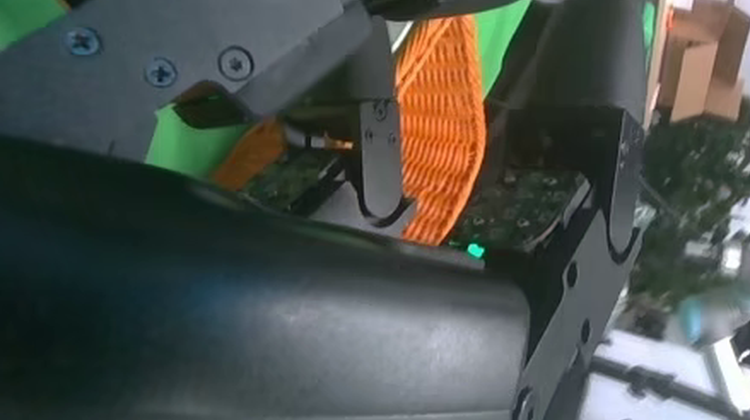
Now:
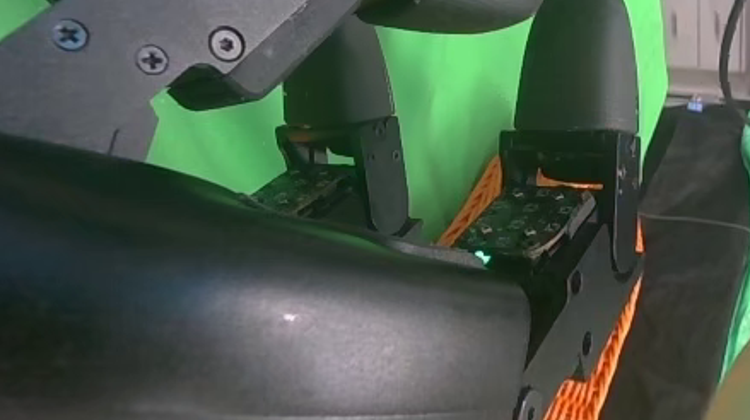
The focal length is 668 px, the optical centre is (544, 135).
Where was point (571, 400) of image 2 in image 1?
hidden
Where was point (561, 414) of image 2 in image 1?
hidden
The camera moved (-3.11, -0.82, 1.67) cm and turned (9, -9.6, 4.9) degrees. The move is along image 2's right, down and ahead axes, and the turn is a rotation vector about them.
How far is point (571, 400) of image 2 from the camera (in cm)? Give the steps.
Same point in image 1: hidden, so can't triangulate
Estimated depth ≈ 47.4 cm
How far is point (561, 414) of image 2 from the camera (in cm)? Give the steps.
Same point in image 1: hidden, so can't triangulate
Estimated depth ≈ 46.5 cm
